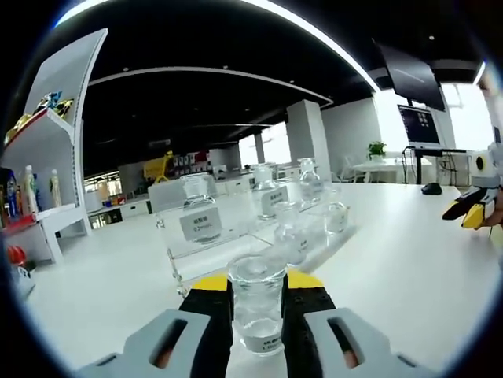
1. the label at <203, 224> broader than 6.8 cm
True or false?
false
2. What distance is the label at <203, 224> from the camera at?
about 19.3 cm
